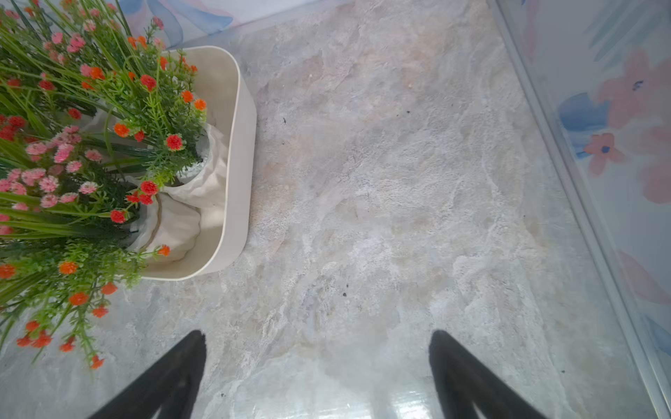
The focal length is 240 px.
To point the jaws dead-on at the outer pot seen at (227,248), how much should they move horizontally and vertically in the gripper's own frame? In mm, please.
It's 109mm to the left and 68mm down.

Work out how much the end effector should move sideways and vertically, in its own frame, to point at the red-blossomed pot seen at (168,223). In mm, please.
Move 177mm to the left and 46mm down.

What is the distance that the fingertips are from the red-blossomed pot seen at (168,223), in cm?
The gap is 25cm.

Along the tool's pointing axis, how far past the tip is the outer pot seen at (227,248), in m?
Looks like 0.16m.

